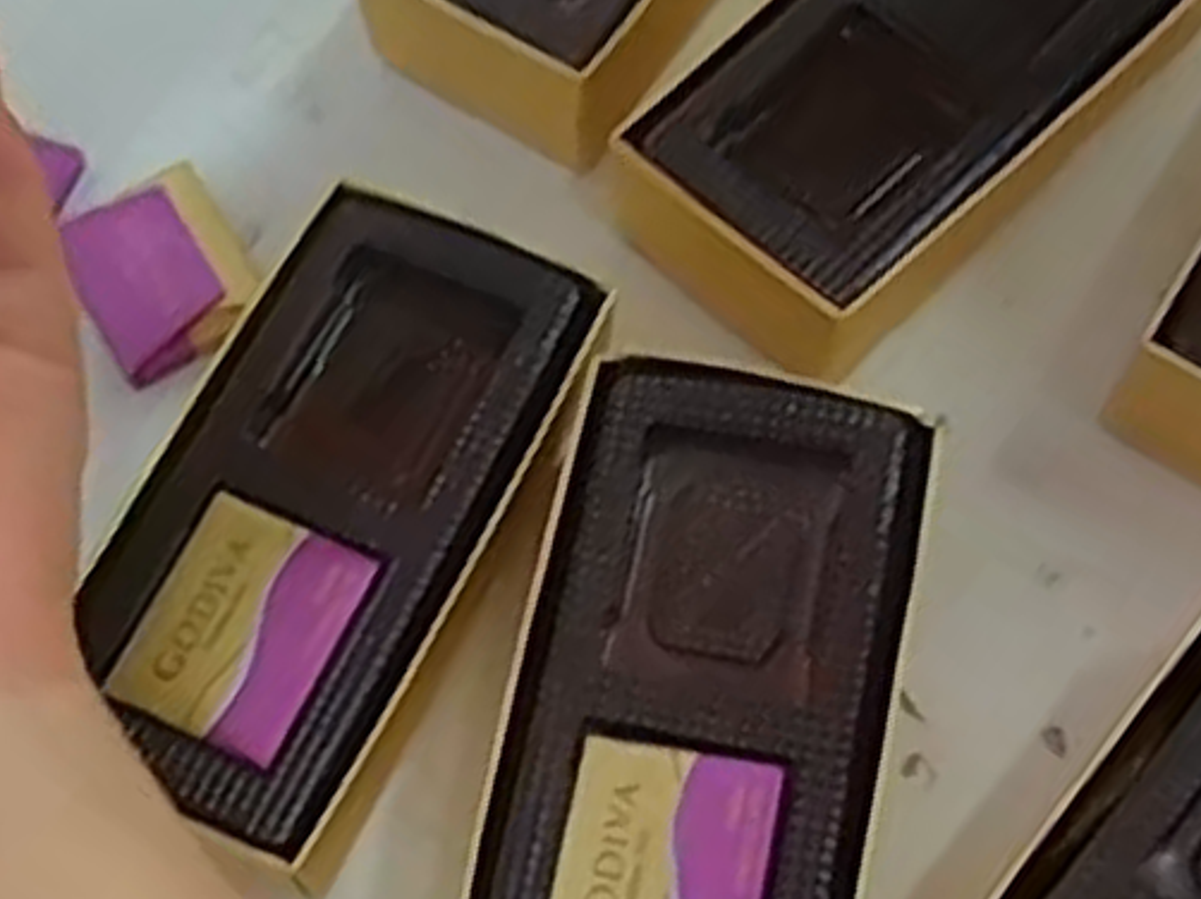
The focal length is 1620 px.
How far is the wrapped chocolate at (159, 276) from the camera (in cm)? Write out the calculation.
Edge pixels: (122, 193), (202, 355)
Physical span ≈ 3.5 cm
Apparent span = √((202 - 122)² + (355 - 193)²) = 181 px
Depth = focal length · physical span / apparent span = 1620 · 3.5 / 181 = 31.3 cm
